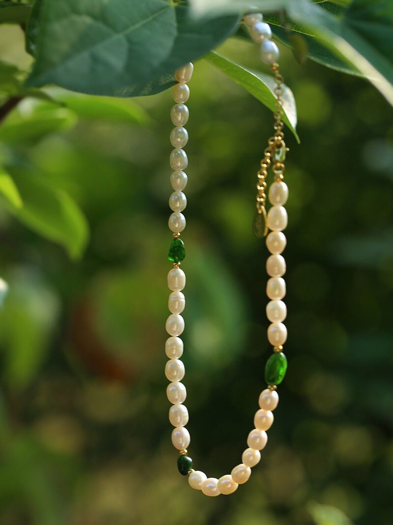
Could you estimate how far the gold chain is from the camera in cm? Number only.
29.6

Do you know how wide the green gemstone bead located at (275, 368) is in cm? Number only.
0.7

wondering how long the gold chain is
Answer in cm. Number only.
5.3

